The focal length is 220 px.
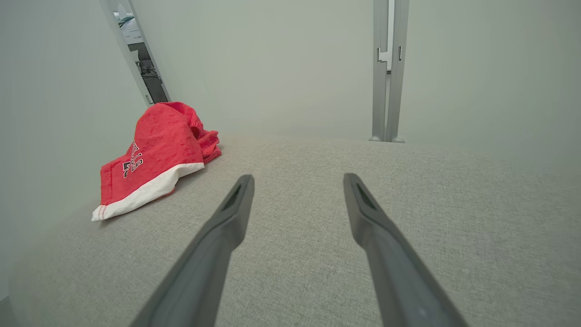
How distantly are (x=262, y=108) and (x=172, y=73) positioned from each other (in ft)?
1.578

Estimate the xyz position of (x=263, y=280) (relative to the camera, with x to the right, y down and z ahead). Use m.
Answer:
(-0.026, 0.114, 0.218)

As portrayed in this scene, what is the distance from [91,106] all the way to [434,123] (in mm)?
1066

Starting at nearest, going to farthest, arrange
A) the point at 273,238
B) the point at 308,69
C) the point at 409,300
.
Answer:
the point at 409,300
the point at 273,238
the point at 308,69

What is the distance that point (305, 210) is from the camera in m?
0.285

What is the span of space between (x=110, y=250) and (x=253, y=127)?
707mm

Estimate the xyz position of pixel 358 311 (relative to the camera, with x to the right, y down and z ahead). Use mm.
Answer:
(56, 121, 181)

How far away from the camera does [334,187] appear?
31.4 centimetres

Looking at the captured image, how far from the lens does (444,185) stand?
284 mm

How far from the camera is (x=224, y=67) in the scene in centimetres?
86.1

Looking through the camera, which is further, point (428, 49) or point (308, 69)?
point (308, 69)

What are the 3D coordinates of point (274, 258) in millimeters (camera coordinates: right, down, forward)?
(-17, 100, 236)

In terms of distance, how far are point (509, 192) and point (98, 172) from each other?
3.437 ft

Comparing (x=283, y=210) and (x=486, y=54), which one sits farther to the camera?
(x=486, y=54)

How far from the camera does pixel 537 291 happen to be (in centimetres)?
16.4

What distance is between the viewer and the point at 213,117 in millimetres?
1030

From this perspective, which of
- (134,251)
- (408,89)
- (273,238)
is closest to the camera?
(273,238)

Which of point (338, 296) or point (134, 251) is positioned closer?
point (338, 296)

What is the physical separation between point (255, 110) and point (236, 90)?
0.109 m

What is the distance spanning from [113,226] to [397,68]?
717mm

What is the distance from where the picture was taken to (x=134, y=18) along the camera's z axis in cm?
94.8

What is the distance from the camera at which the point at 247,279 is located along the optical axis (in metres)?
0.224

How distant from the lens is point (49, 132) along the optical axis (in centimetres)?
64.3
